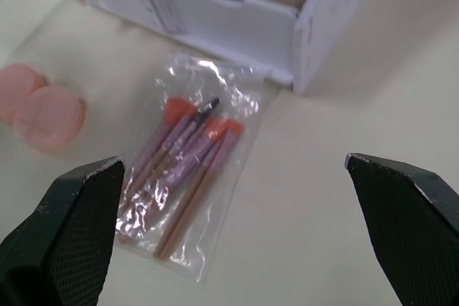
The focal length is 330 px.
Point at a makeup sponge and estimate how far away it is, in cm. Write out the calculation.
Position in the image: (50, 117)
Opposite edges: (31, 146), (69, 90)
Apparent span = sqrt((69 - 31)**2 + (146 - 90)**2) = 68 px
Real span ~ 5.4 cm
Distance = focal length * real span / apparent span = 330 * 5.4 / 68 = 26.2 cm
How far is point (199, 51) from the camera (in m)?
0.266
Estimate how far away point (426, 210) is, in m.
0.067
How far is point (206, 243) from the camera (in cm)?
20.1
